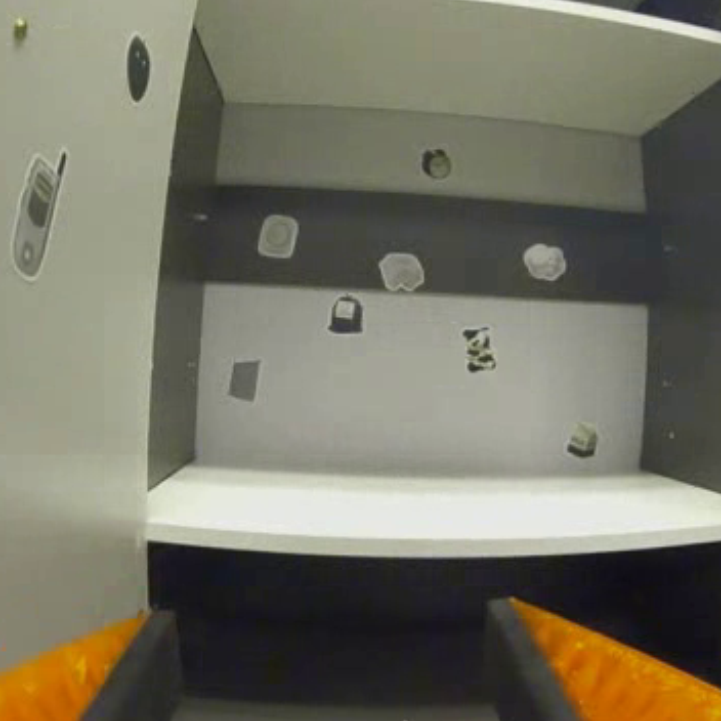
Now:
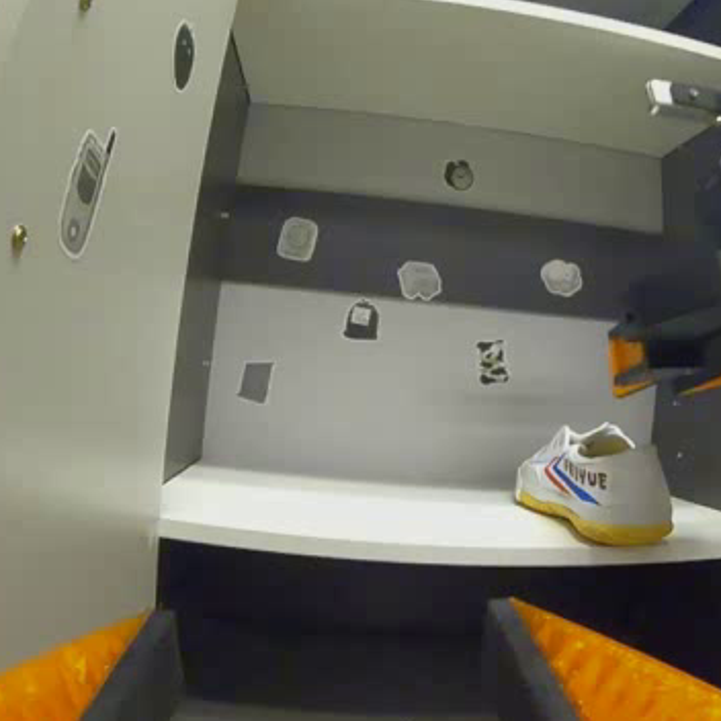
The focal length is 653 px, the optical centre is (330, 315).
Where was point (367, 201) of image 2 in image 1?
[346, 195]
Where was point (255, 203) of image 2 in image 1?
[233, 203]
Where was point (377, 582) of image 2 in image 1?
[377, 575]
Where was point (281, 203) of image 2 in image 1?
[260, 201]
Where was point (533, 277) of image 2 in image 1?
[516, 263]
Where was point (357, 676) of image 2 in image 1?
[358, 670]
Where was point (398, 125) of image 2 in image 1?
[372, 118]
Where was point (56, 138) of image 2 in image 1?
[0, 165]
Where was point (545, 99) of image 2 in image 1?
[517, 85]
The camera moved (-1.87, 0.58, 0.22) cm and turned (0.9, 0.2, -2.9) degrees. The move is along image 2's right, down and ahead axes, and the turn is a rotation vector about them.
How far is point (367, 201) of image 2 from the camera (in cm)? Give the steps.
Same point in image 1: (346, 195)
Lens distortion: too large to triangulate
Estimated depth ≈ 70.0 cm
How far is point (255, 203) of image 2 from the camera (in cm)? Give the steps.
Same point in image 1: (233, 203)
Lens distortion: too large to triangulate
Estimated depth ≈ 69.8 cm
